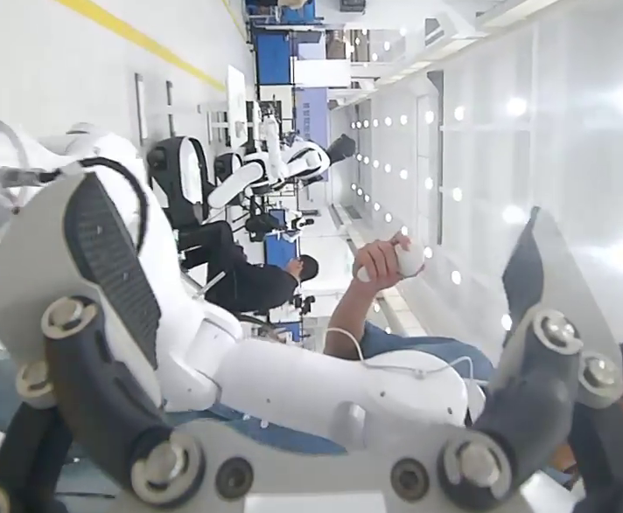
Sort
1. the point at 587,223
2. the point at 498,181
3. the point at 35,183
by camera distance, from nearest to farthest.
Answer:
the point at 35,183, the point at 587,223, the point at 498,181

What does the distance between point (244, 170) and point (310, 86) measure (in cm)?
477.4

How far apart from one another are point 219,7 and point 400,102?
3931 millimetres

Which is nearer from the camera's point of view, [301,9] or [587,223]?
[587,223]

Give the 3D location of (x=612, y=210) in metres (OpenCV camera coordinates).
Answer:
(3.024, -0.437, 3.985)

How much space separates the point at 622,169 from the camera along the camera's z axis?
3.781 meters

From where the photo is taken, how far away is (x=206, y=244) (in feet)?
10.426

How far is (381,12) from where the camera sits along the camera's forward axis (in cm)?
632.5

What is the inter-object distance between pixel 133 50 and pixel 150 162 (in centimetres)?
77.5

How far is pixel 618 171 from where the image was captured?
12.604 feet

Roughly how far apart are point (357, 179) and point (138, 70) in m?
5.743

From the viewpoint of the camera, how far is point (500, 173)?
5.928 m

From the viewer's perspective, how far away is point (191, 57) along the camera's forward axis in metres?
3.995

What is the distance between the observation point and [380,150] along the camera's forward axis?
7.986 m

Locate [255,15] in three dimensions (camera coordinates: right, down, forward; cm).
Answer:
(-99.5, -420.3, 681.7)

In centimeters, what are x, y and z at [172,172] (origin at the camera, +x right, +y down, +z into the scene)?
(-99.4, -59.8, 298.6)

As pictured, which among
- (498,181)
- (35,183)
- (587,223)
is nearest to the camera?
(35,183)

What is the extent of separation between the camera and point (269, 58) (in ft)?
23.514

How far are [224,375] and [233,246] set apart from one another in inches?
107.54

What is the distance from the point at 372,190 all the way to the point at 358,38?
2.912 m

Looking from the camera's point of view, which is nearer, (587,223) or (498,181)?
(587,223)

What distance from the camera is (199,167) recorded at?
323.1cm
